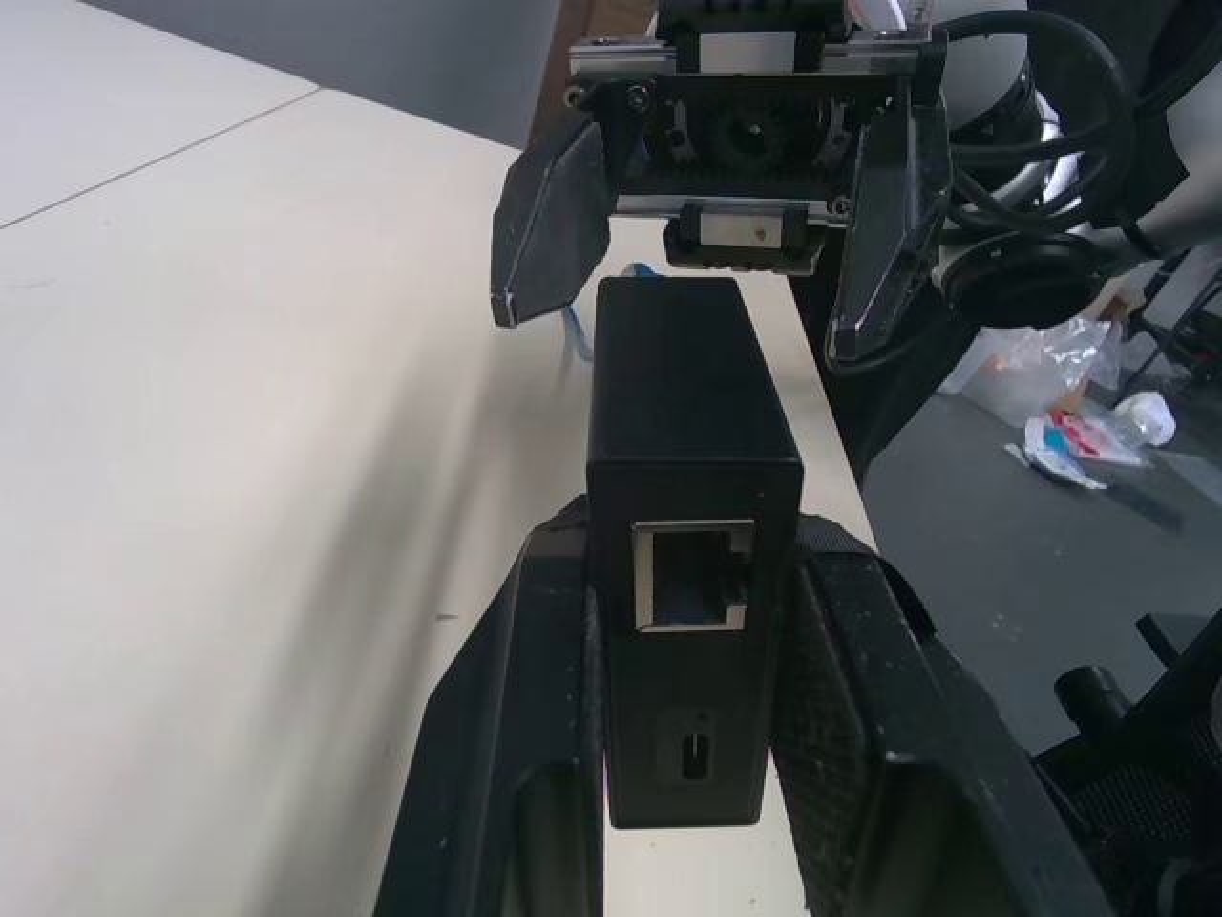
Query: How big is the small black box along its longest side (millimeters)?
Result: approximately 72 mm
